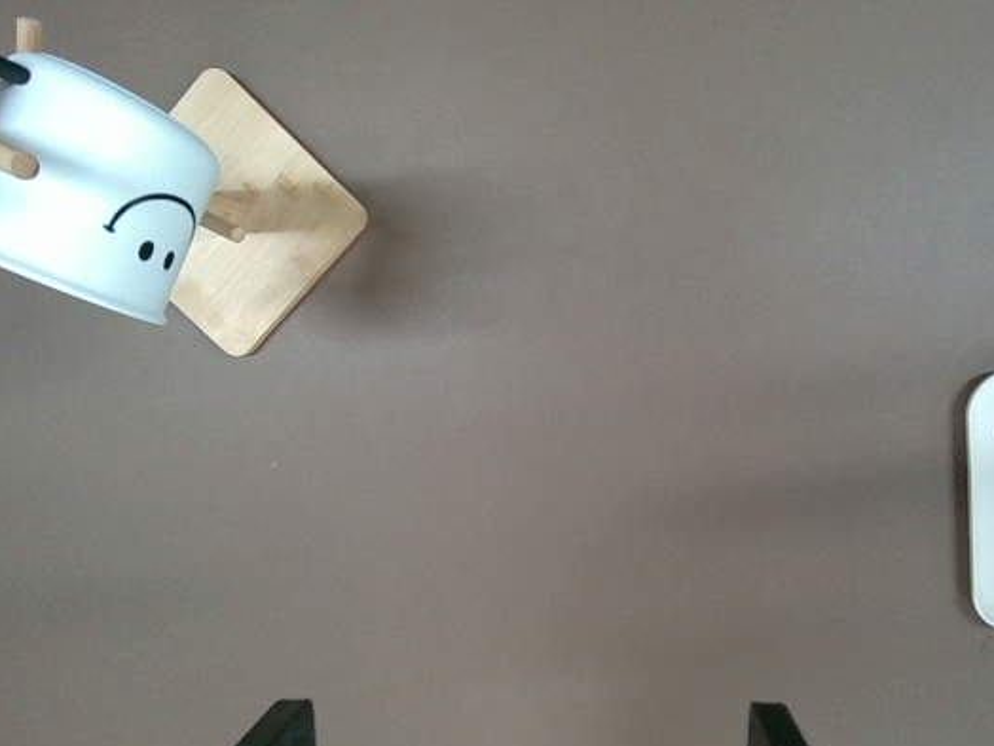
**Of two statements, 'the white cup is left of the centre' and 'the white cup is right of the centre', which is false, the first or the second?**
The second.

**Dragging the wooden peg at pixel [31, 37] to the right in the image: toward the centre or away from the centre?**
Toward the centre.

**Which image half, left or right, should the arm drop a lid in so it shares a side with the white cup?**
Left.

